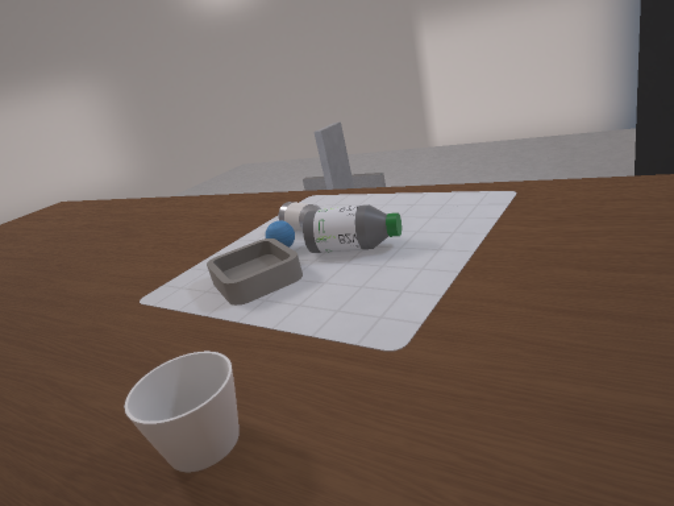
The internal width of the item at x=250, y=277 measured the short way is 3.1 inches.
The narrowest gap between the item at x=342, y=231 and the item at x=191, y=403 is 10.6 inches.
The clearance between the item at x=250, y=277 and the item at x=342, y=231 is 0.9 inches.
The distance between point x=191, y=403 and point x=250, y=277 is 7.6 inches.
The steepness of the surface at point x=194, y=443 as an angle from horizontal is 79°.
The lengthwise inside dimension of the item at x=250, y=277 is 3.6 inches.
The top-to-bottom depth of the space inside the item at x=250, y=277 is 0.8 inches.
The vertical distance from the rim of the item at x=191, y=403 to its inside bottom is 2.0 inches.
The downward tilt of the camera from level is 23°.
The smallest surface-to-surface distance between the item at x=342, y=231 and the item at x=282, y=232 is 1.4 inches.
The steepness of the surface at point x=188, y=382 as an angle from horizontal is 79°.
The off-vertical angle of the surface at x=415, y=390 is 90°.
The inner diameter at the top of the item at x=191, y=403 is 2.8 inches.
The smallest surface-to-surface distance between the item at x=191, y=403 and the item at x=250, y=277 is 6.9 inches.
